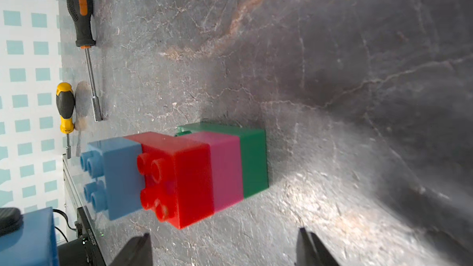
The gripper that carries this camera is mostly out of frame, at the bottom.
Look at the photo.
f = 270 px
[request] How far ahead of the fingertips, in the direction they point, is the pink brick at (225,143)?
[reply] about 47 millimeters
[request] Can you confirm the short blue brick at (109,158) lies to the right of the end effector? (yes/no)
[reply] no
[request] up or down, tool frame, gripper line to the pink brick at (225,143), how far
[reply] up 16 millimeters
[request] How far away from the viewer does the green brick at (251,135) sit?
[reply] about 141 millimeters
